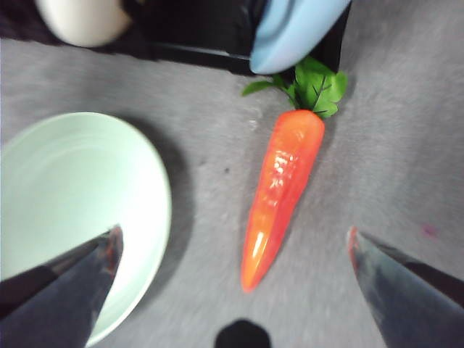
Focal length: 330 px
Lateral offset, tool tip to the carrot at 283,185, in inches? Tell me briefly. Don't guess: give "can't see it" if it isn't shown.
Estimate: 1.3in right.

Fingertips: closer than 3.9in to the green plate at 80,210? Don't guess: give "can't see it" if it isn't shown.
no

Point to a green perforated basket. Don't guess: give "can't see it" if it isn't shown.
can't see it

